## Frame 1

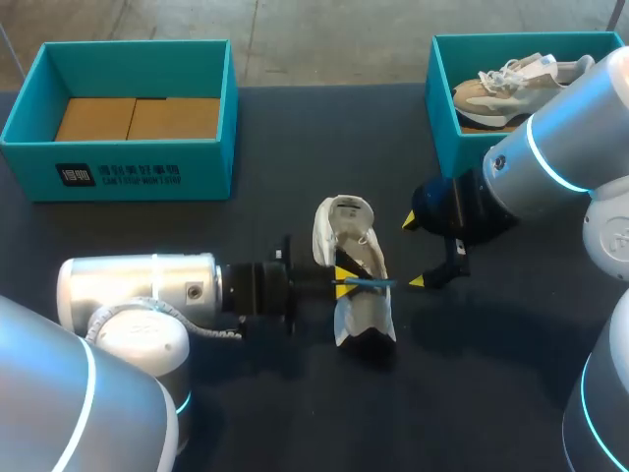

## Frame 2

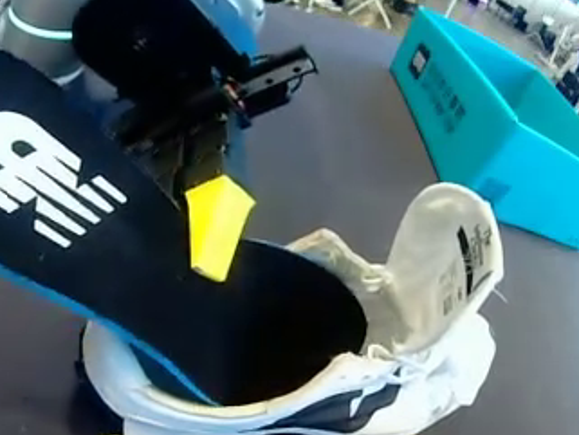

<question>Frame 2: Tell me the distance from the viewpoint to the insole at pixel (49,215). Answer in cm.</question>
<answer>9.2cm</answer>
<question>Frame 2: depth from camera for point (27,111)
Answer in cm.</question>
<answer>9.0cm</answer>
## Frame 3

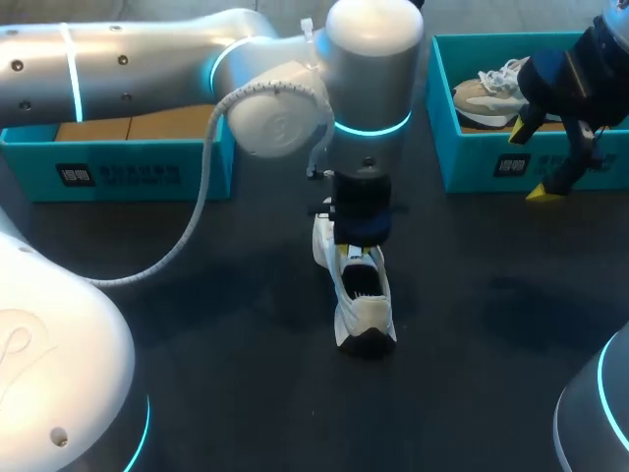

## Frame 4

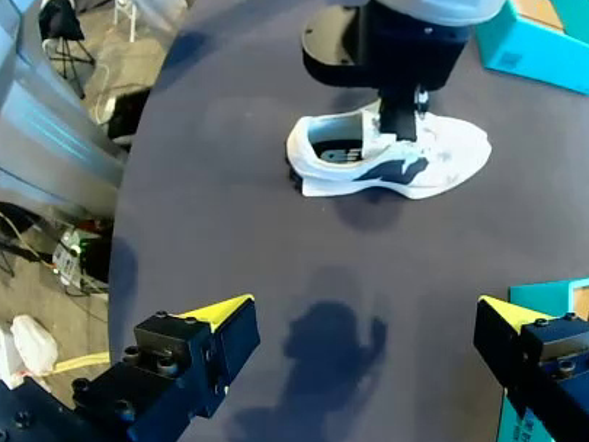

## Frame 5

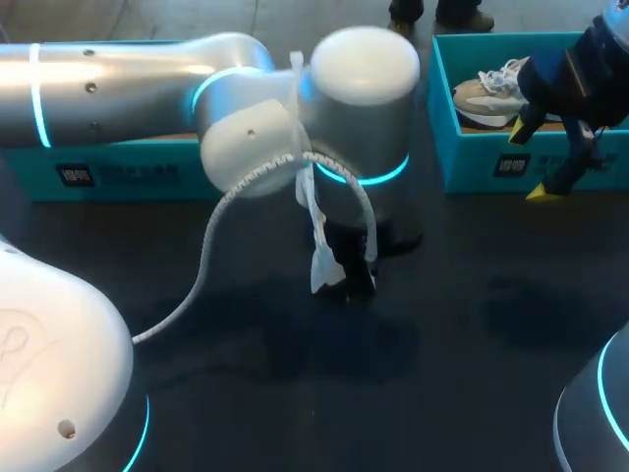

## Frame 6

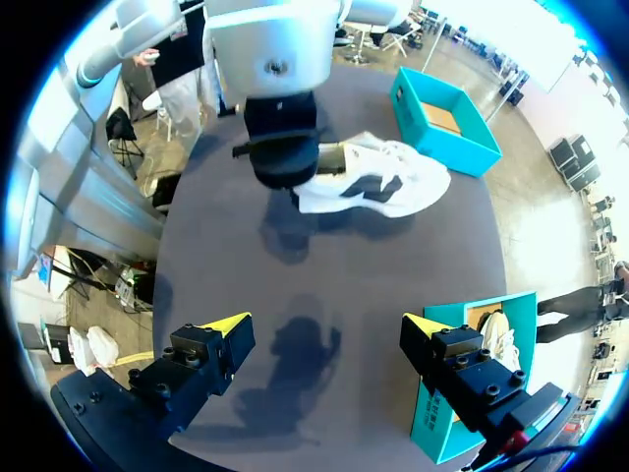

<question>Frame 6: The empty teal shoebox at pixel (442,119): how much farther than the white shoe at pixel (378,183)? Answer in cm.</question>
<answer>32.8cm</answer>
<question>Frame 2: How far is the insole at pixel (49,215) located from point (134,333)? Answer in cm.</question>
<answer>4.7cm</answer>
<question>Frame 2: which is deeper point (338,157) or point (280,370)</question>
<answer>point (338,157)</answer>
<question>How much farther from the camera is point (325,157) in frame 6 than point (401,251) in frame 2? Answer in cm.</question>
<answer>10.0cm</answer>
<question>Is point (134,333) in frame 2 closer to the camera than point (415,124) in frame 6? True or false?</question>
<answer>true</answer>
